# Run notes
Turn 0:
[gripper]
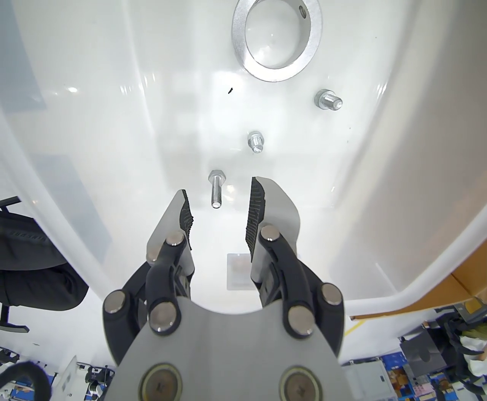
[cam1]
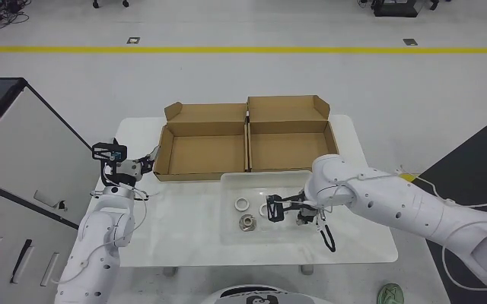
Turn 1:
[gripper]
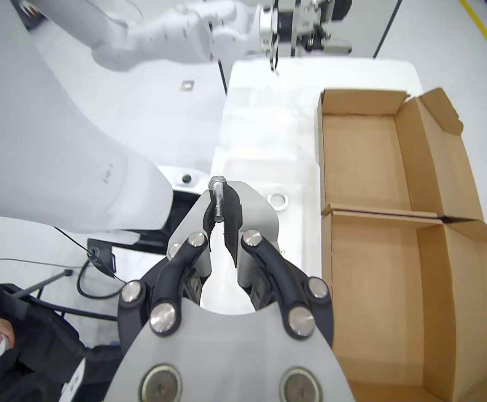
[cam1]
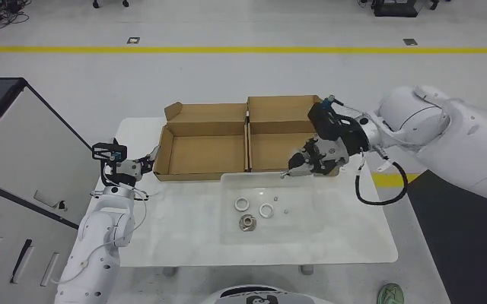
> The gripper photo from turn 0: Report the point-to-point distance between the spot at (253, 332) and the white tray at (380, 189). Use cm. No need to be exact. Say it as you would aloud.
seventeen centimetres
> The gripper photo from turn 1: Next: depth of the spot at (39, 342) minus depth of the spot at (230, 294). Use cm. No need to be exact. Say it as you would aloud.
twenty-three centimetres
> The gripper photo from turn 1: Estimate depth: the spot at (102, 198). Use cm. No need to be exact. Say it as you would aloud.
thirty-three centimetres
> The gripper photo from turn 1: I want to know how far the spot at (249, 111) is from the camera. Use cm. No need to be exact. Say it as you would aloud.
fifty-five centimetres
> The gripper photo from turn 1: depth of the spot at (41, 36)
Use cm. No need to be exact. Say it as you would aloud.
two hundred fifty-four centimetres
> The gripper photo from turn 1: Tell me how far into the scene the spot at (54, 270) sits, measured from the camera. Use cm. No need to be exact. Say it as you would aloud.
one hundred twenty-six centimetres
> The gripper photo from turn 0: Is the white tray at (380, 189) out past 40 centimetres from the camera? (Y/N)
N
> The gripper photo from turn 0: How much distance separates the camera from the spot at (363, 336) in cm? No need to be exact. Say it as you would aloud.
two hundred ninety-four centimetres
